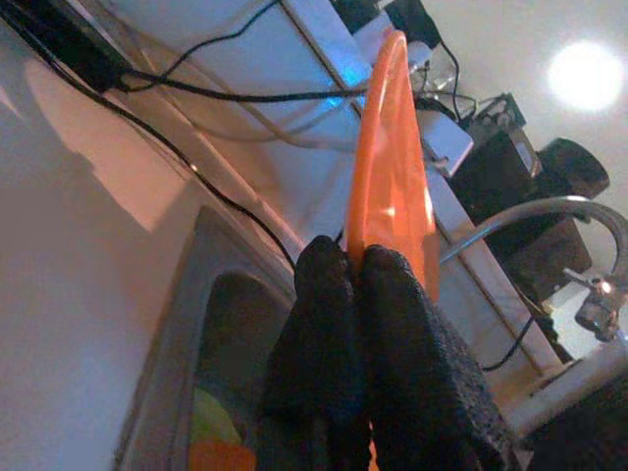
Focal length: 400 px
Operator: Report the depth value at point x=42, y=378.
A) 5.9 inches B) 10.1 inches
Robot: A
Operator: What's farther from the viewpoint: point x=200, y=115 or the orange plate at pixel x=388, y=187?
A) point x=200, y=115 B) the orange plate at pixel x=388, y=187
Robot: A
Operator: What's the depth to point x=207, y=257?
A) 8.5 inches B) 13.9 inches C) 5.2 inches
Robot: B
Operator: How much more depth does point x=368, y=46 have than point x=4, y=404?
A) 7.4 inches B) 25.9 inches C) 13.8 inches
Robot: C
